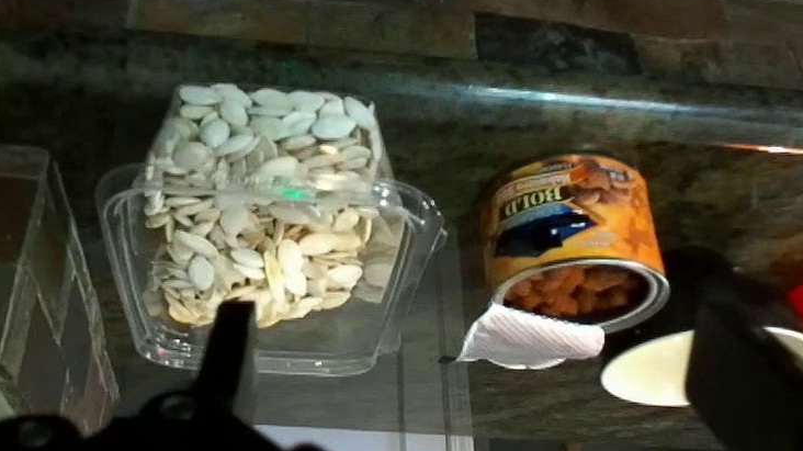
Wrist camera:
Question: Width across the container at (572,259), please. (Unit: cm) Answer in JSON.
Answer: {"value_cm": 7.9}

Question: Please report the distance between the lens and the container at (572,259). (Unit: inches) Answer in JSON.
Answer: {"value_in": 14.3}

